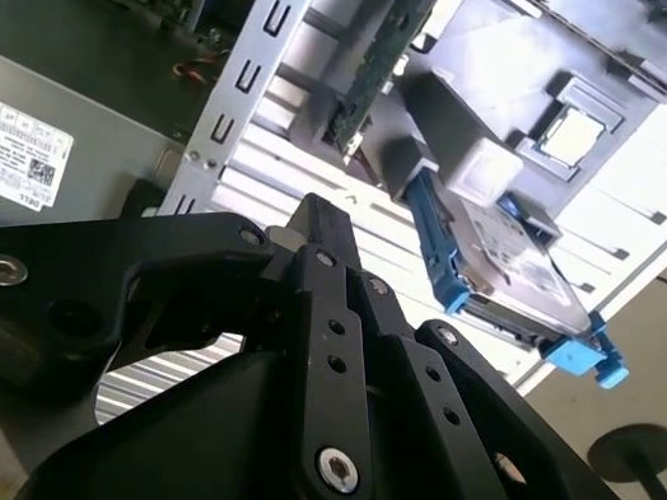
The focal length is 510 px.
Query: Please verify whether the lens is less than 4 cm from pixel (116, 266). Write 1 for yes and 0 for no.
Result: 0
